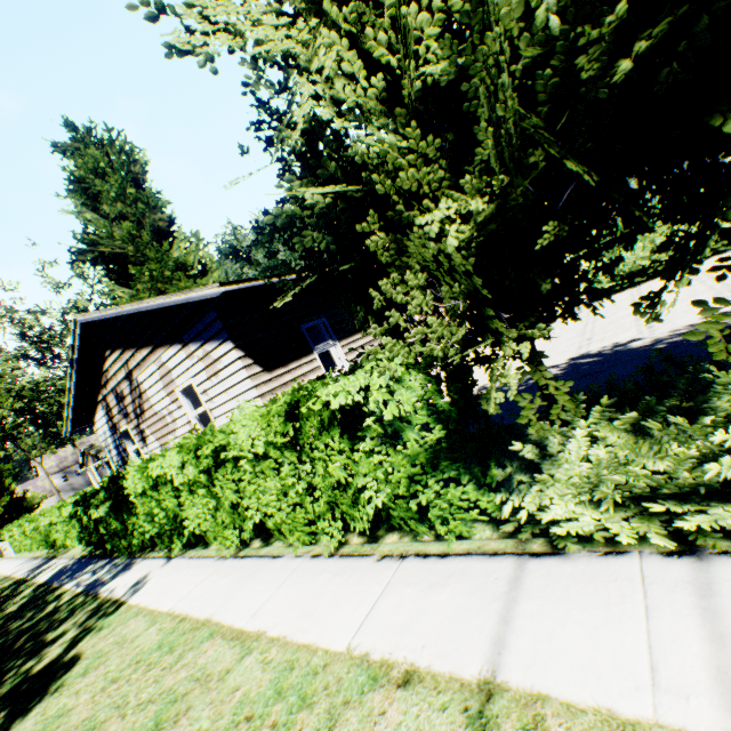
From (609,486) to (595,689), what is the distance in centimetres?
141

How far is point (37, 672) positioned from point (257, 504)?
14.1ft

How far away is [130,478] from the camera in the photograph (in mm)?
8367

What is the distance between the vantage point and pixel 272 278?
24.6 ft

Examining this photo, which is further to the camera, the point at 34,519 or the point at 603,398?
the point at 34,519

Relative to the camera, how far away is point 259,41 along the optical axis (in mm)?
3061

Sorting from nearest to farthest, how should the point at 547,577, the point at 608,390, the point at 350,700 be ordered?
the point at 350,700 < the point at 547,577 < the point at 608,390

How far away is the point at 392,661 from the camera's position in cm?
284

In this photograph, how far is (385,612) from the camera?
337 centimetres

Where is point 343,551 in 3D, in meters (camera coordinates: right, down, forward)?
(-0.29, 2.43, 4.79)

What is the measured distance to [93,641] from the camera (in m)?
5.84

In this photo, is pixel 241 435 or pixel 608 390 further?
pixel 241 435

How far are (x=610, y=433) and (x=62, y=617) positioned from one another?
426 inches

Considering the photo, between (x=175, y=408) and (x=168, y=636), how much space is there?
20.5 feet

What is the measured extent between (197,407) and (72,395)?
499 centimetres

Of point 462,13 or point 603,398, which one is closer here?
point 462,13

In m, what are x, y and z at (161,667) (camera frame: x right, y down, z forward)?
(-2.36, 3.50, 4.23)

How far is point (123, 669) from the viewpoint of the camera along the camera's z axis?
458 cm

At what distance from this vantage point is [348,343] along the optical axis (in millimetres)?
10586

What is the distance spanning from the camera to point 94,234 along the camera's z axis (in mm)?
19281

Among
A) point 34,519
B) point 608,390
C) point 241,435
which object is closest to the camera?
point 608,390

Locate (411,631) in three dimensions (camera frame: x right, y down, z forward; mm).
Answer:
(383, 2201, 3029)

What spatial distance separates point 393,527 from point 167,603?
159 inches
